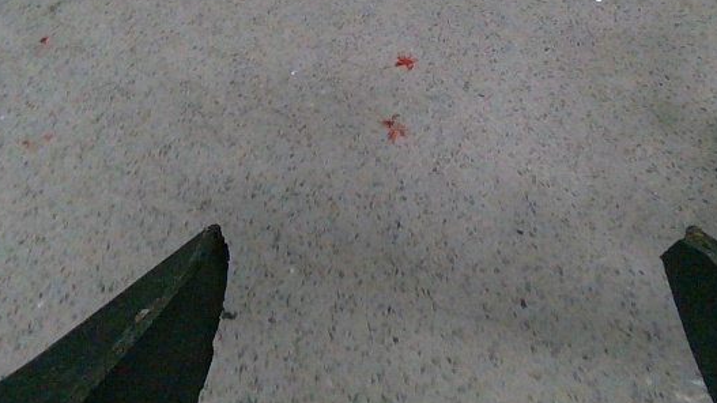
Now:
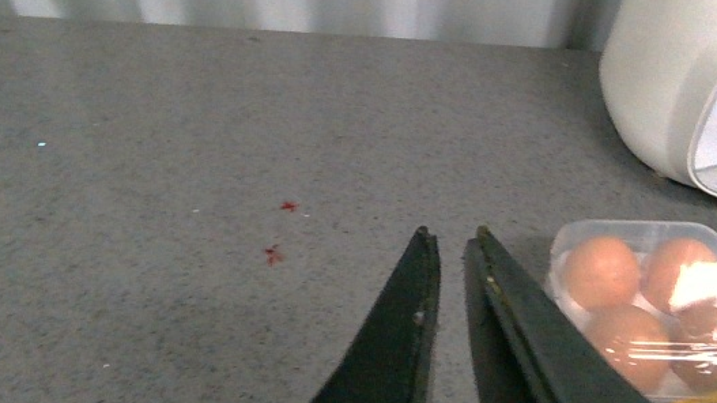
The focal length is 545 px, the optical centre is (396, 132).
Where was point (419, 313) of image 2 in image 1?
on the gripper
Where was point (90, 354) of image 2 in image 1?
hidden
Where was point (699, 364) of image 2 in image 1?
out of view
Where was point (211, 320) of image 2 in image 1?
[330, 216]
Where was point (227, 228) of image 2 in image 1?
[333, 94]
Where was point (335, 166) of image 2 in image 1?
[457, 5]
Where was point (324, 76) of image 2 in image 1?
out of view
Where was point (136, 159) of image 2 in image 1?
[214, 8]
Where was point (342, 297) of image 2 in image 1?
[485, 185]
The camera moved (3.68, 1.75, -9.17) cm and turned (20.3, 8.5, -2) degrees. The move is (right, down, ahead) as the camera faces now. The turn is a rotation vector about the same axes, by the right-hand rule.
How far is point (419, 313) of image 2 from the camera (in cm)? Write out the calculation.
In image 1: it moves with the camera, so can't triangulate
Depth ≈ 7.4 cm
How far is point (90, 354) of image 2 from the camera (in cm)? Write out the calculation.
In image 1: hidden, so can't triangulate
Depth ≈ 30.3 cm
